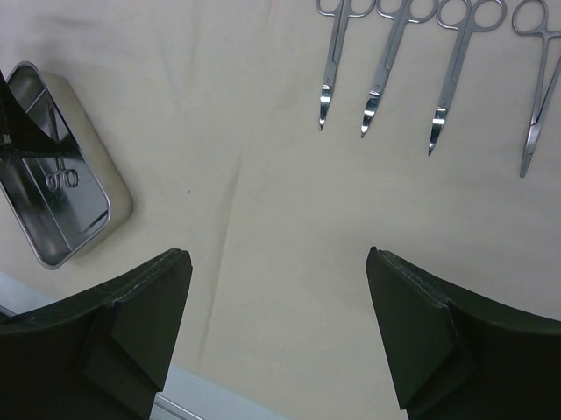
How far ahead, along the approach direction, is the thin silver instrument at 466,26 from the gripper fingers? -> That'd be 8.8 inches.
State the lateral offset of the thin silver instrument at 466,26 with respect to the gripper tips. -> Close to 6.4 inches right.
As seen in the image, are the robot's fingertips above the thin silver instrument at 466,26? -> No.
